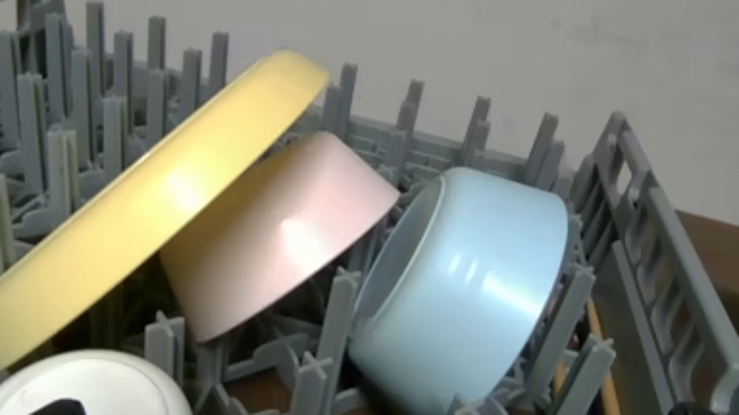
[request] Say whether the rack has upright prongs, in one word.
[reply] Yes
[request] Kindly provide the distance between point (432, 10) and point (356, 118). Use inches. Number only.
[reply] 4.6
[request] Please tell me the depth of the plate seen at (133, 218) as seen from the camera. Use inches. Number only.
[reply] 7.2
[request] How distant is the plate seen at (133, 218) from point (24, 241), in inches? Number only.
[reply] 8.7
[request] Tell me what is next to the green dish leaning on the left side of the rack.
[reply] The leaning dish on the left is yellow, not green; a pink bowl is next to it.
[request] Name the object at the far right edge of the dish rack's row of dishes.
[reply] a light blue bowl
